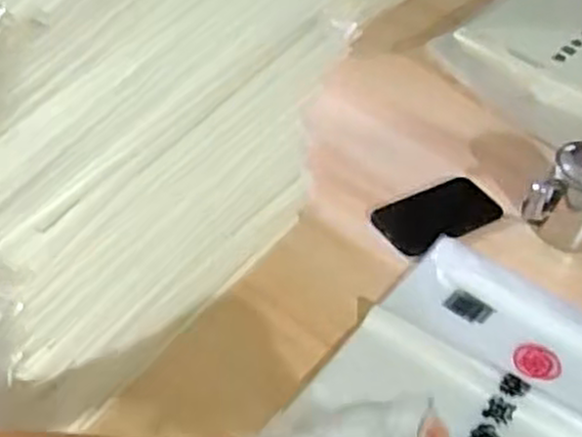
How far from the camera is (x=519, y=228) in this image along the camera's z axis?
2.927 ft

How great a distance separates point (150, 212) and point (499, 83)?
0.66 m

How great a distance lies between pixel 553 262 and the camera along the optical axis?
2.840ft

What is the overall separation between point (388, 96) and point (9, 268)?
0.71 metres

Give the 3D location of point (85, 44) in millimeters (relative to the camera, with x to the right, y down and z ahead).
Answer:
(-99, -82, 373)

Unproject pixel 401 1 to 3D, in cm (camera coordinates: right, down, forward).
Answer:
(16.9, -33.0, 123.4)

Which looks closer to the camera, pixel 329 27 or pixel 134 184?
pixel 134 184

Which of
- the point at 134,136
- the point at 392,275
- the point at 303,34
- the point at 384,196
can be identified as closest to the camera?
the point at 134,136

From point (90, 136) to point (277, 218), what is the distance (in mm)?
398

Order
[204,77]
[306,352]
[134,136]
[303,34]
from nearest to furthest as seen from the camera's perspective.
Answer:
[134,136] → [204,77] → [303,34] → [306,352]

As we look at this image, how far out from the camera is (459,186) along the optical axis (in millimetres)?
930

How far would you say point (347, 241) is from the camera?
842 mm

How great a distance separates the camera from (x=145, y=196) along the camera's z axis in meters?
0.52

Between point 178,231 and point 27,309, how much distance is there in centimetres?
17.3

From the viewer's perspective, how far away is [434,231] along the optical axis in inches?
34.18

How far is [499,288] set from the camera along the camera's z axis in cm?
81.1

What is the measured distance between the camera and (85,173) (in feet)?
1.43

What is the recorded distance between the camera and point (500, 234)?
2.908 ft

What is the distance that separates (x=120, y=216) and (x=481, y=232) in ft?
1.65

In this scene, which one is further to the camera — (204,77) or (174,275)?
(174,275)

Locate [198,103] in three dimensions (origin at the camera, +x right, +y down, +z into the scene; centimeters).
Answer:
(-6.3, -7.6, 52.4)

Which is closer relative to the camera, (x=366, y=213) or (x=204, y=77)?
(x=204, y=77)

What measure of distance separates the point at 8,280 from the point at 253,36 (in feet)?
0.80
